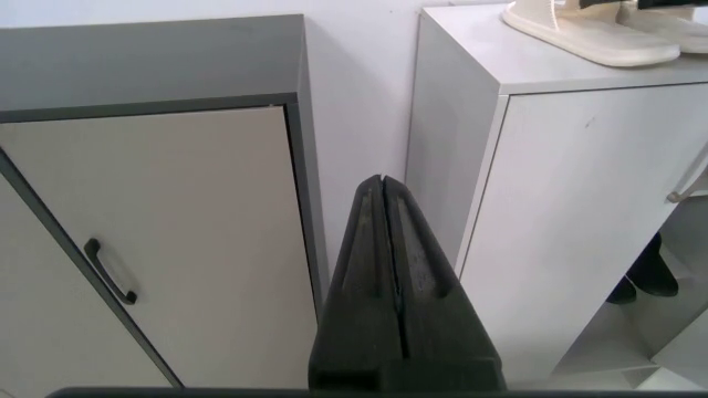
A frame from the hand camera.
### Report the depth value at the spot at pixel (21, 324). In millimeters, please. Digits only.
663

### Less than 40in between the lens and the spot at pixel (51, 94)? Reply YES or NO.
YES.

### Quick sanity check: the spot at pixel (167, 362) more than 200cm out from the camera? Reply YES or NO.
NO.

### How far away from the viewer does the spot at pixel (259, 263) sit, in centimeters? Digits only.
59.9

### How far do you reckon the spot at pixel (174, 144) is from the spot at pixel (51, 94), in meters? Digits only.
0.147

